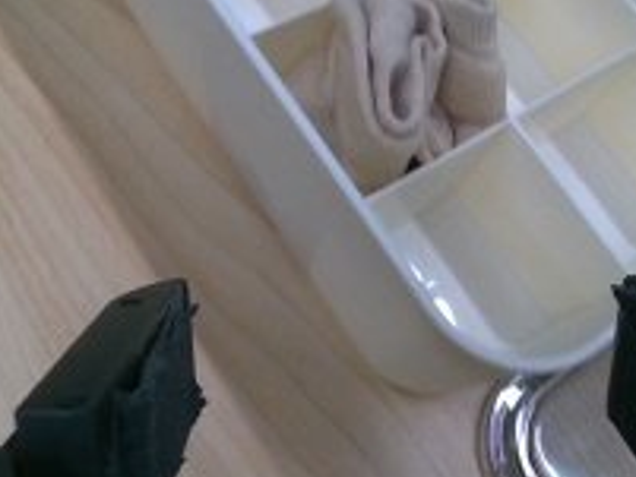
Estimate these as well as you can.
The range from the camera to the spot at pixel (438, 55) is 18.3 centimetres.
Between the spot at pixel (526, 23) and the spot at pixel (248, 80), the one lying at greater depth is the spot at pixel (526, 23).
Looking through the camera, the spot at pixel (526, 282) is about 22.6 centimetres away.
